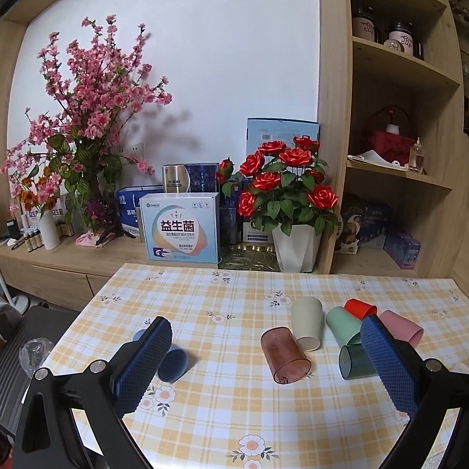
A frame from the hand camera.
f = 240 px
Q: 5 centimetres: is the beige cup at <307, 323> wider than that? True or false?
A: true
